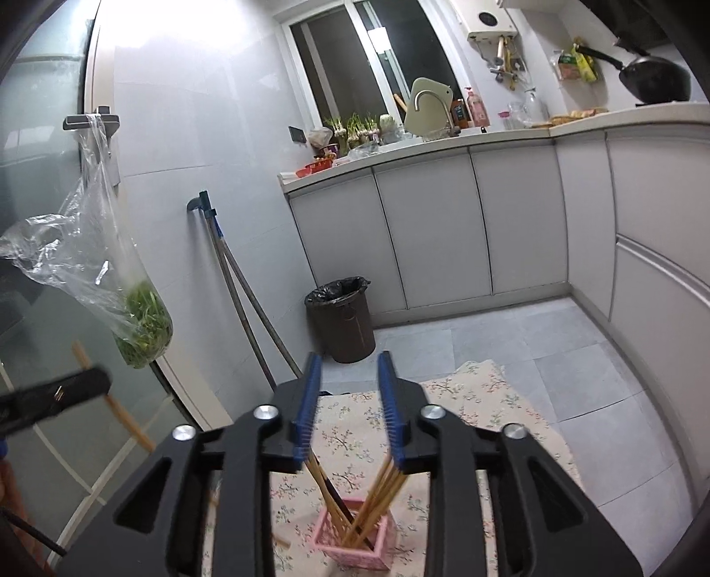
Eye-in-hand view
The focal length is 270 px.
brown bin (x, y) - (x=341, y=320)
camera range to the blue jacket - blue jacket not visible
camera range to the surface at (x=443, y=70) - 126.7 cm
